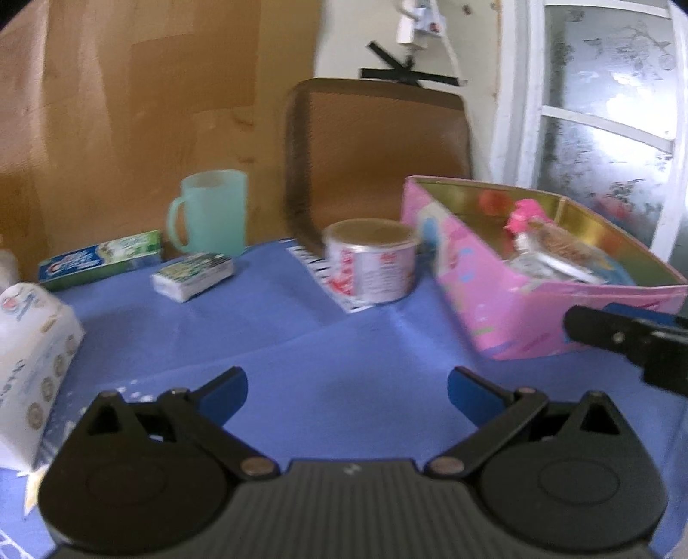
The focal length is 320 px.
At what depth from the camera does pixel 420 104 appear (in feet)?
1.49

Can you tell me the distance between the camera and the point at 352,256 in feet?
0.86

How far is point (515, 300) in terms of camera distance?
19.3 centimetres

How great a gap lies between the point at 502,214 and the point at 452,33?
0.37 m

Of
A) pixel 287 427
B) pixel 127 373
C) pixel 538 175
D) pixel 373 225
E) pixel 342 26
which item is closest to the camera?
pixel 287 427

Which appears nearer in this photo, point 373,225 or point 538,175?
point 373,225

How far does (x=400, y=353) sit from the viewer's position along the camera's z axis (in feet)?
0.74

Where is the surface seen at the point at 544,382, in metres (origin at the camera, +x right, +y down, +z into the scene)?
(0.142, 0.064, 0.198)

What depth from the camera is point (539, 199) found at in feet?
1.51

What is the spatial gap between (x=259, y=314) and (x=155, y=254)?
0.645 ft

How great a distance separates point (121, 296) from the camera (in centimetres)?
28.2

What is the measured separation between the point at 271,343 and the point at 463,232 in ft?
0.58

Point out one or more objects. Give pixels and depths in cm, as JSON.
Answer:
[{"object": "toothpaste box", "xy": [101, 260], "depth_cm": 31.3}, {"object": "green mug", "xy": [213, 213], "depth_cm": 33.8}, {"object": "small soap box", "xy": [194, 275], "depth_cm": 28.0}, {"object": "pink-and-white can", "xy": [372, 262], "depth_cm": 26.1}]

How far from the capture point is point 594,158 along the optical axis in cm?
43.8

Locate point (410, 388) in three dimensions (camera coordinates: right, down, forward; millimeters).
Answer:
(38, 60, 197)

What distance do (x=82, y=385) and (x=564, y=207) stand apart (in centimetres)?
67.8

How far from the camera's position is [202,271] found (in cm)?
28.9

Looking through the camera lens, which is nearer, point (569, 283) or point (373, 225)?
point (569, 283)
